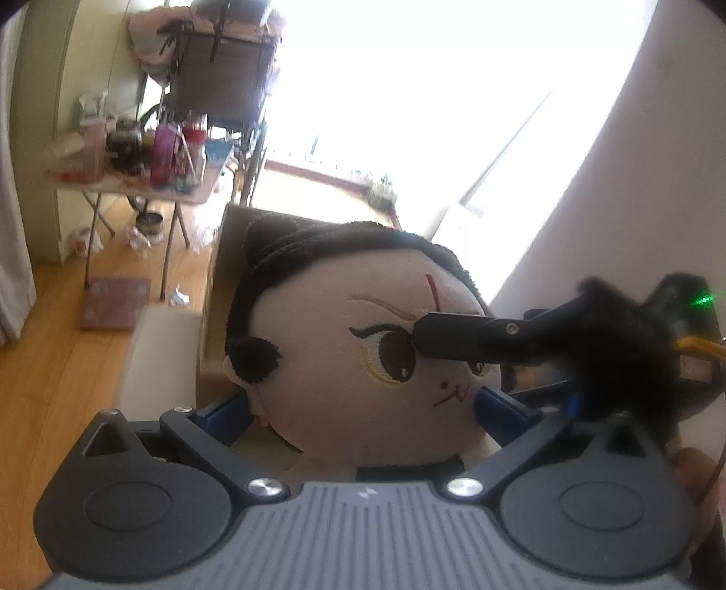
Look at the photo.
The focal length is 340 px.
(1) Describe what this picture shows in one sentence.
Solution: A gripper is at a large plush toy with a stitched face and dark trim, in a bright room with a wooden floor and a cluttered folding table in the background.
(2) How big is the depth gap between the cluttered folding table at pixel (135,181) and pixel (435,403)? I need it in m. Digits only.
Solution: 0.572
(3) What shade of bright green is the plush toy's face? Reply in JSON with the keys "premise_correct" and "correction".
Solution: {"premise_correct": false, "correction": "The plush toy's face is not bright green; it is a pale pinkish beige."}
(4) pixel (108,376) vs pixel (447,532), which is further away
Solution: pixel (108,376)
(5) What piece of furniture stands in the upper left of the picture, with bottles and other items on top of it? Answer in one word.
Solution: Table
